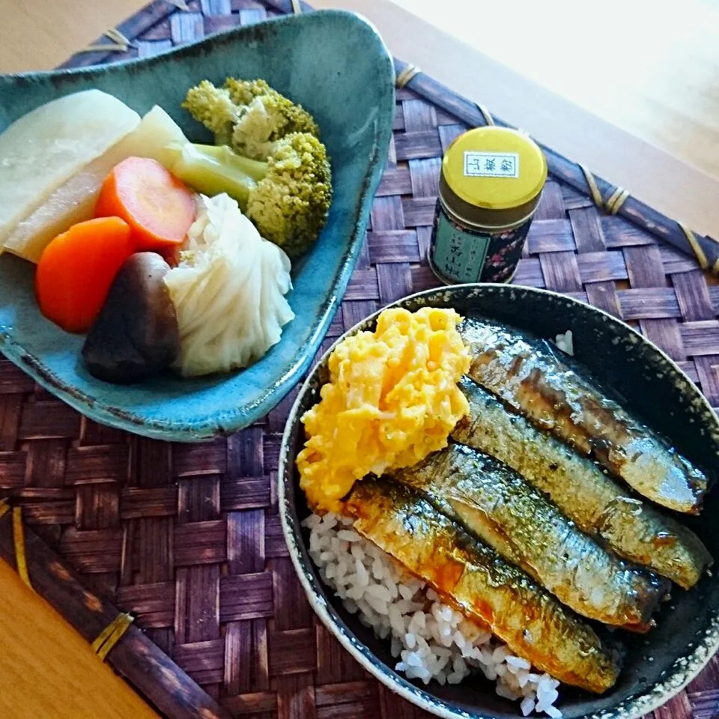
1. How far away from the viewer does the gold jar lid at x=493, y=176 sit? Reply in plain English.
The depth of the gold jar lid at x=493, y=176 is 40cm.
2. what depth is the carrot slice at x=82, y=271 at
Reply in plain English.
The estimated depth of the carrot slice at x=82, y=271 from the camera is 40cm.
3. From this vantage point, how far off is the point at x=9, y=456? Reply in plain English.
In this image, the depth of the point at x=9, y=456 is roughly 41cm.
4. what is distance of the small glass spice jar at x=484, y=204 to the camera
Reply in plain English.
The z-distance from the camera to the small glass spice jar at x=484, y=204 is 40cm.
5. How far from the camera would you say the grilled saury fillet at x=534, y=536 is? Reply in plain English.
The camera is separated from the grilled saury fillet at x=534, y=536 by 37cm.
